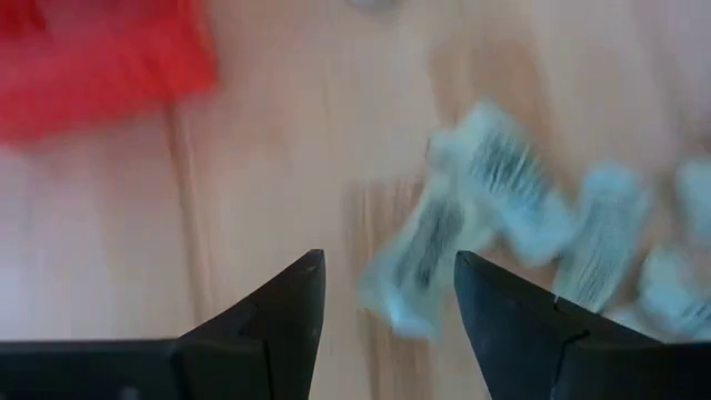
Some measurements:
(1) How far off is the point at (x=382, y=372) from whoever took this picture? Write numbers in words.
Solution: Twelve centimetres.
(2) is the point at (x=193, y=79) further away than 20 centimetres from cam
Answer yes or no.
Solution: No.
(3) distance from camera to the point at (x=170, y=231)? Write numbers in words.
Solution: Thirteen centimetres.
(4) Estimate how far from the lens the point at (x=30, y=127) is. Write numbers in words.
Solution: Twelve centimetres.
(5) I need the actual distance from the point at (x=382, y=372) to the point at (x=193, y=79), not the on-screen one. Write numbers in words.
Solution: Twelve centimetres.
(6) Estimate the distance that separates the point at (x=93, y=150) and the point at (x=570, y=68). Write numbers in words.
Solution: Eighteen centimetres.
(7) distance from the point at (x=653, y=321) to the point at (x=30, y=127)? Write numbers in words.
Solution: Twenty-two centimetres.
